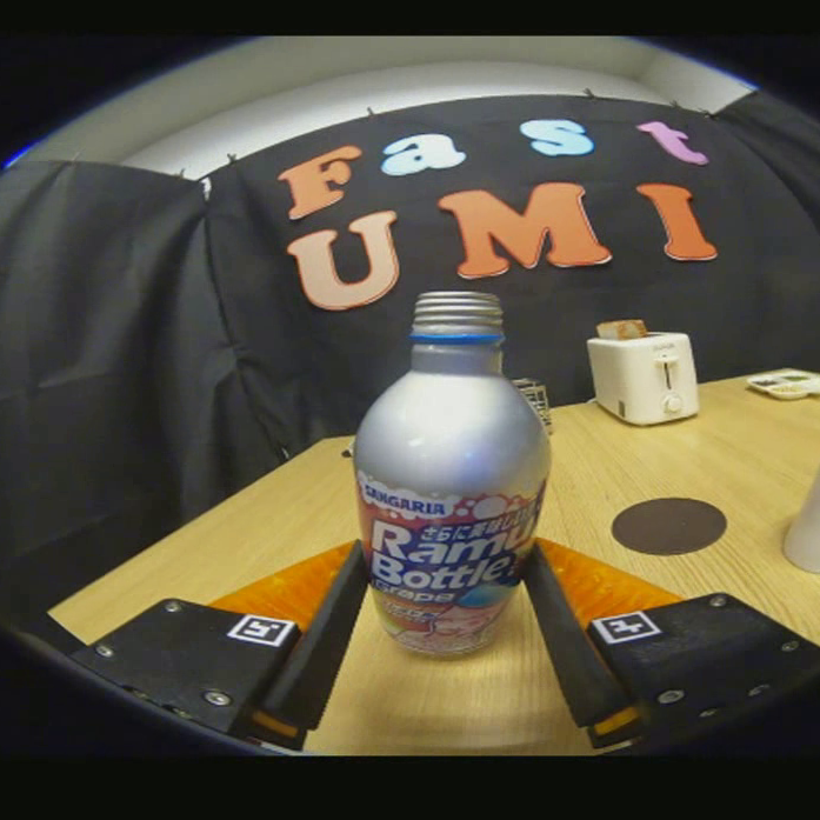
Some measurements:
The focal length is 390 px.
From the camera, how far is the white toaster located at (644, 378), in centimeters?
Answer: The depth is 53.3 cm.
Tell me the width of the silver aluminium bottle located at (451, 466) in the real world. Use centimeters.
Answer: My estimate is 5.8 cm.
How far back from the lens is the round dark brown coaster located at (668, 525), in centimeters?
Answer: Roughly 27.7 cm from the viewpoint.
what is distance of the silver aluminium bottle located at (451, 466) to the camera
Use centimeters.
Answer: I'd estimate 10.0 cm.
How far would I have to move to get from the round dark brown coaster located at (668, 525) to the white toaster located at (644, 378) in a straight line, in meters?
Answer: Approximately 0.332 m.
